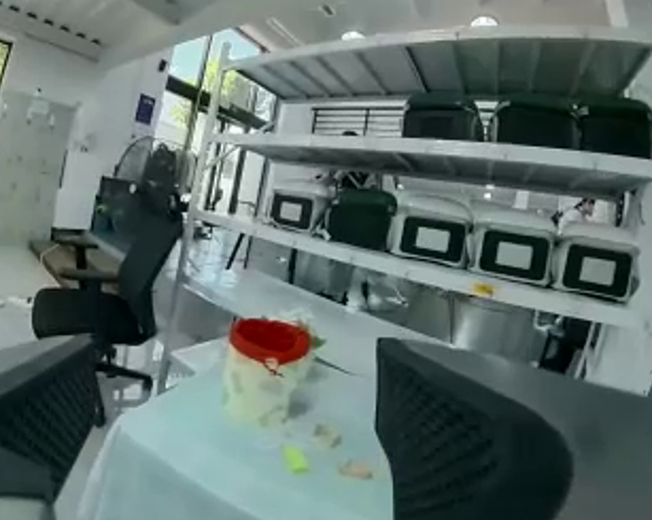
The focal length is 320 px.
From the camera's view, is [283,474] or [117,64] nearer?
[283,474]

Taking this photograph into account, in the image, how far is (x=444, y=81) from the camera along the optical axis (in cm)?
138.7

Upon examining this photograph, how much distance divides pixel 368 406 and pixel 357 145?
0.849 metres

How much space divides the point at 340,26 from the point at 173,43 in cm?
356.3

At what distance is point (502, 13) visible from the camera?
3707 mm

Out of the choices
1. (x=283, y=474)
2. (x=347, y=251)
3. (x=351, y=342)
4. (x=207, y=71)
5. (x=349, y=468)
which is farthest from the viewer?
(x=207, y=71)

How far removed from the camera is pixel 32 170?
8.329ft

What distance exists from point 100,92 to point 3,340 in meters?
3.478

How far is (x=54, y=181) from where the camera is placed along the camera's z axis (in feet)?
9.166

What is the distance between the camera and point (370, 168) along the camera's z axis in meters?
1.713

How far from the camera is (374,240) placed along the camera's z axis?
1.342m

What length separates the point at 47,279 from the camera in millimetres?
2254

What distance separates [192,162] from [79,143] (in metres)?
1.950

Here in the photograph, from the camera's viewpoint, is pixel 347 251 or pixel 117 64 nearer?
pixel 347 251

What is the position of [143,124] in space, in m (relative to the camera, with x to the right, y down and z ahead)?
(-2.608, -1.927, 3.793)

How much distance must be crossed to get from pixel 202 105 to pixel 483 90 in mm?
5007

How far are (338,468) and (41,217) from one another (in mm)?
4058

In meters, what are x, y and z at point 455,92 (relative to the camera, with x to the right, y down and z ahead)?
(0.698, -0.806, 1.486)

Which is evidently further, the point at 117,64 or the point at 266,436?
the point at 117,64

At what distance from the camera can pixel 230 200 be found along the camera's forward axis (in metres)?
6.122

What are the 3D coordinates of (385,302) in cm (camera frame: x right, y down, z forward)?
(65.6, 47.2, 367.0)

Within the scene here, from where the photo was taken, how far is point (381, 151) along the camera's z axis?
114.2cm

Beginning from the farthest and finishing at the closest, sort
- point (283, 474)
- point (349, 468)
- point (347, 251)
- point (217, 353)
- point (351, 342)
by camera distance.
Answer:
point (217, 353)
point (351, 342)
point (347, 251)
point (349, 468)
point (283, 474)
